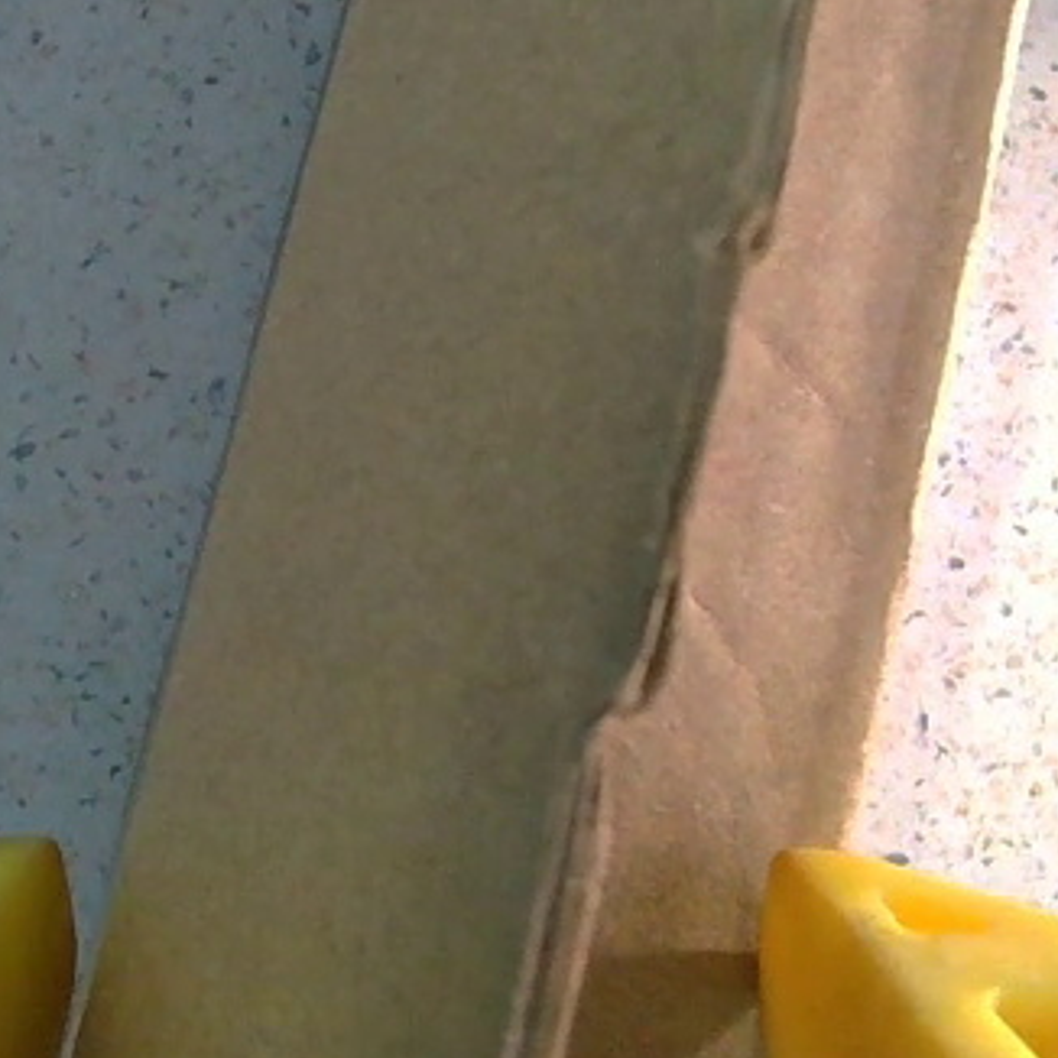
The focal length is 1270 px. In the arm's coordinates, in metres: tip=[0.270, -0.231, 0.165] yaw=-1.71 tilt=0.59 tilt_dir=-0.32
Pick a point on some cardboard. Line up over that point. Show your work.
Cardboard: pixel (436, 624)
Where the gripper would land: (413, 916)
Offset right in the picture ≈ 0.001 m
Offset up in the picture ≈ 0.021 m
Picture right, in the arm's axes = (cos(yaw), sin(yaw)) = (cos(-1.71), sin(-1.71)) = (-0.139, -0.990)
Picture up, in the arm's axes = (-sin(yaw), cos(yaw)) = (0.990, -0.139)
Move = offset right × picture right + offset up × picture up = 0.001 × (-0.139, -0.990) + 0.021 × (0.990, -0.139) = (0.021, -0.004) m
Target = tip + move = (0.270, -0.231) + (0.021, -0.004) = (0.291, -0.235) m
Length of the move = √(0.021² + (-0.004)²) = 0.021 m
Already lined up (within 0.02 m)? 0.021 ≥ 0.02, so no
